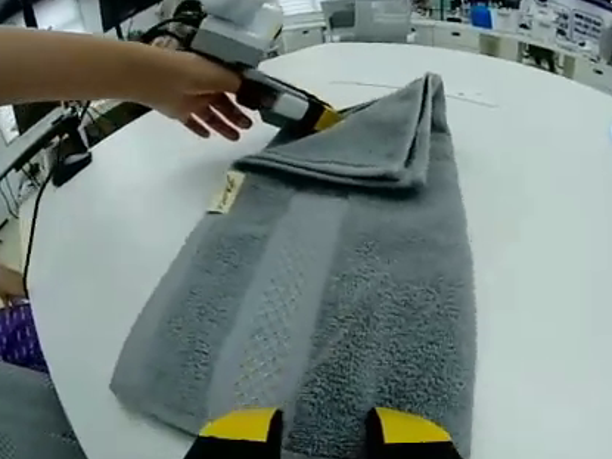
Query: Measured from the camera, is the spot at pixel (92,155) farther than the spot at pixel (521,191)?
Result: yes
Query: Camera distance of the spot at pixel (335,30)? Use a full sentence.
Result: Along the camera's viewing axis, the spot at pixel (335,30) is 223.2 centimeters out.
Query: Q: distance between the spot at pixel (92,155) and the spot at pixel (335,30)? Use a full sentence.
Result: In the real scene, the spot at pixel (92,155) and the spot at pixel (335,30) are separated by 239.3 centimeters, point to point.
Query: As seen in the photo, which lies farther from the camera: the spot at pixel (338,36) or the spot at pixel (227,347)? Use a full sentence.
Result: Of the two, the spot at pixel (338,36) and the spot at pixel (227,347), the farther is the spot at pixel (338,36).
